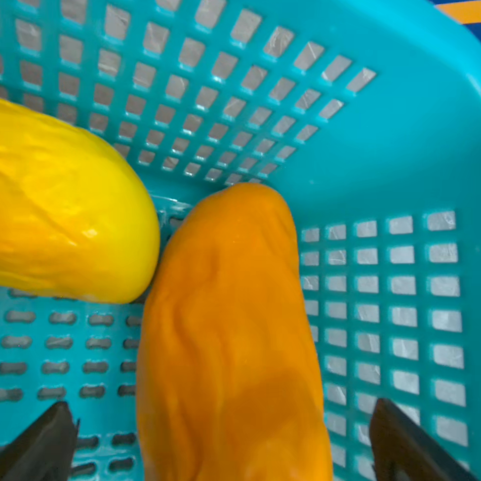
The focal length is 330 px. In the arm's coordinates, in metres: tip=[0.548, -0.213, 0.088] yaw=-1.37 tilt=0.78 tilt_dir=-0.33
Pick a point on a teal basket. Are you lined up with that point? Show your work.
Teal basket: pixel (249, 61)
Going straight down, the gripper lands at: (219, 413)
Offset right in the image ≈ -0.001 m
Offset up in the image ≈ 0.097 m
Image right, in the arm's axes = (cos(yaw), sin(yaw)) = (cos(-1.37), sin(-1.37)) = (0.199, -0.980)
Image up, in the arm's axes = (-sin(yaw), cos(yaw)) = (0.980, 0.199)
Move = offset right × image right + offset up × image up = -0.001 × (0.199, -0.980) + 0.097 × (0.980, 0.199) = (0.095, 0.020) m
Target = tip + move = (0.548, -0.213) + (0.095, 0.020) = (0.643, -0.193) m
Length of the move = √(0.095² + 0.020²) = 0.097 m
Lined up (within 0.02 m)? 0.097 ≥ 0.02, so no
